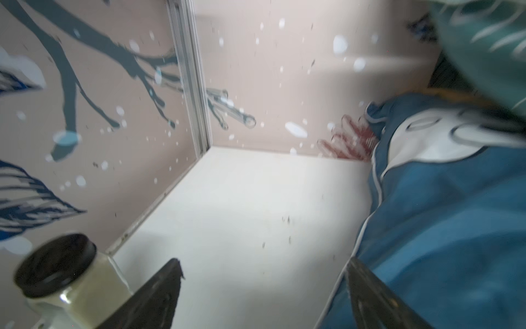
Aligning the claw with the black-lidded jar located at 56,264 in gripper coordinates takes 0.16 metres to the left and 0.04 metres down.
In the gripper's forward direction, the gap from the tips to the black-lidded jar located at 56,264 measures 0.03 metres.
